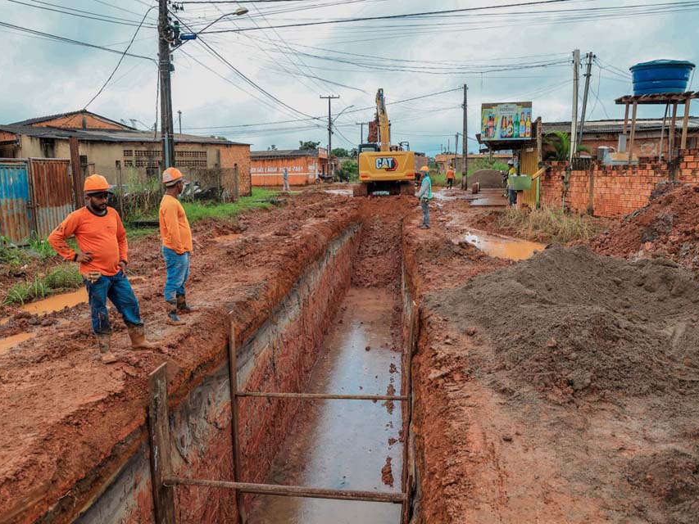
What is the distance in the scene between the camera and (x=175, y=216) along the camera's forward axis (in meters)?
5.50

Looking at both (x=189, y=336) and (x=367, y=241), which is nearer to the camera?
(x=189, y=336)

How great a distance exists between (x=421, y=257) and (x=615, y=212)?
7.81 metres

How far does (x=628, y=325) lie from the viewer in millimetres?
4892

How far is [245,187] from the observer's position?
29.2m

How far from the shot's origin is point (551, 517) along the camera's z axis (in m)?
2.76

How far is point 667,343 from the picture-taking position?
186 inches

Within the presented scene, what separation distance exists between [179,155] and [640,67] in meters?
18.9

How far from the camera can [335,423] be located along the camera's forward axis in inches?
348

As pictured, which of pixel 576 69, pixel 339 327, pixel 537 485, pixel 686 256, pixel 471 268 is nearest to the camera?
pixel 537 485

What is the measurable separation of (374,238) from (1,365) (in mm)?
15269

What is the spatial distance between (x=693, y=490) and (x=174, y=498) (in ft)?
13.1

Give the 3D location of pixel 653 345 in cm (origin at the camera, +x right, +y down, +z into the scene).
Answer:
(268, 73, 463)

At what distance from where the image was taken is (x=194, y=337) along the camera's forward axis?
5.55 metres

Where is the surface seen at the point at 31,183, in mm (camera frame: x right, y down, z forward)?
(-7039, -1733, 11649)

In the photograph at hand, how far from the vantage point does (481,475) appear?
3.25 metres

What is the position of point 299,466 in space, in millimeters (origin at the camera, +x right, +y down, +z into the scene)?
(-727, 2975, 7646)

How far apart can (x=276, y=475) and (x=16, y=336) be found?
3897 mm

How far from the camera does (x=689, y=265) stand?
7434 millimetres

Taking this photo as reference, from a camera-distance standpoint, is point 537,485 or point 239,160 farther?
point 239,160

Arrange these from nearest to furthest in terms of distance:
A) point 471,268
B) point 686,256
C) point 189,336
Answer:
point 189,336 < point 686,256 < point 471,268

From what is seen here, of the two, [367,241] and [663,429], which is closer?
[663,429]

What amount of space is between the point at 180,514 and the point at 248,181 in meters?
26.2
